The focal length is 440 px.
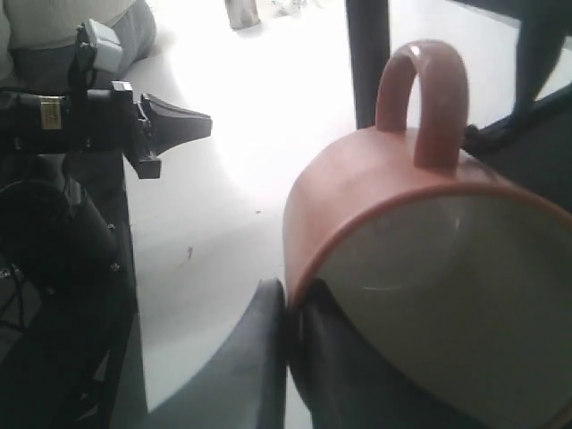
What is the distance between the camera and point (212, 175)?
0.648 meters

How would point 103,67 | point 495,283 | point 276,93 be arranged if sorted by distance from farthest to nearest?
point 276,93 > point 103,67 > point 495,283

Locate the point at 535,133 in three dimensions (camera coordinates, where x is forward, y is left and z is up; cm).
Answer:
(33.6, -19.0, 4.7)

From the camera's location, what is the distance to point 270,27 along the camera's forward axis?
1.060 m

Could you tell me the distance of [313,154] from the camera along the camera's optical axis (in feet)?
2.119

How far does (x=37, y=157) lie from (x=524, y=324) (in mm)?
413

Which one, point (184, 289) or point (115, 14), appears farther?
point (115, 14)

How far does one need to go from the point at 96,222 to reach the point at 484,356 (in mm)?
442

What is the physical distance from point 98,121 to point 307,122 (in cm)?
36.7

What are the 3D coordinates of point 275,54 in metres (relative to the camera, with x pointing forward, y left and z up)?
(0.933, 0.019, 0.298)

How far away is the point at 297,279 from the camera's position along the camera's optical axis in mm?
101

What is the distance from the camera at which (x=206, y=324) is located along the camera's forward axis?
0.454 m

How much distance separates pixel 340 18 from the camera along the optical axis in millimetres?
1027

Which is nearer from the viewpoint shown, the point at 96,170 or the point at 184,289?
the point at 184,289

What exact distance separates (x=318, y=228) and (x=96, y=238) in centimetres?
44.0

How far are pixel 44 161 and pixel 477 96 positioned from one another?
593 mm

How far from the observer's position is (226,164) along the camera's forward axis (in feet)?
2.177

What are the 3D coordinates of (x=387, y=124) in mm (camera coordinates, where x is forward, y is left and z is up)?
(137, -32, 22)

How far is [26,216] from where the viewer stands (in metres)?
0.415

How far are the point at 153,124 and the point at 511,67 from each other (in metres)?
0.589

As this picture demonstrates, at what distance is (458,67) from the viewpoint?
0.099 meters

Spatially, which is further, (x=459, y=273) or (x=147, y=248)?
(x=147, y=248)

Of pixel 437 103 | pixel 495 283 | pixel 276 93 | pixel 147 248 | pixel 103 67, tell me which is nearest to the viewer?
pixel 437 103
